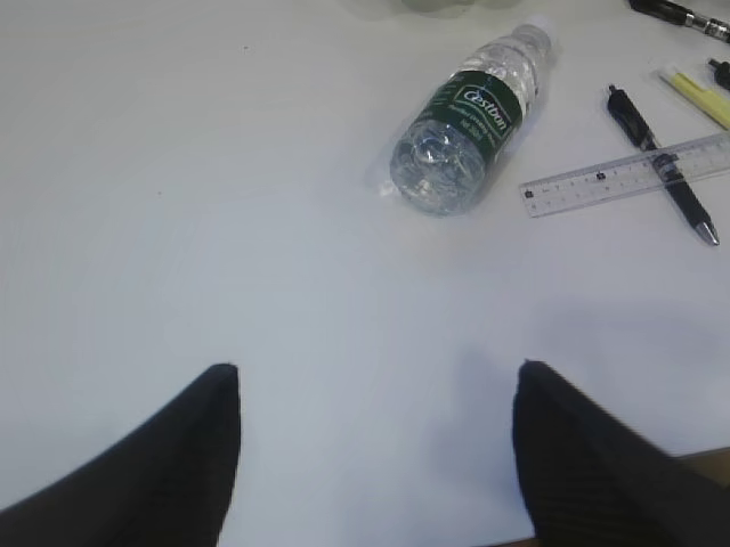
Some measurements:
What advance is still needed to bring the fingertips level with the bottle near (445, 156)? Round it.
25 cm

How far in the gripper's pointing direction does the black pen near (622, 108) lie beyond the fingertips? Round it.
33 cm

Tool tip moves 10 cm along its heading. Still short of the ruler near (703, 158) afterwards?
yes

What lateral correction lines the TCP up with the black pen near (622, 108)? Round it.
19 cm right

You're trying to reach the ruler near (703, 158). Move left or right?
right

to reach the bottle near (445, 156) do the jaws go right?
yes

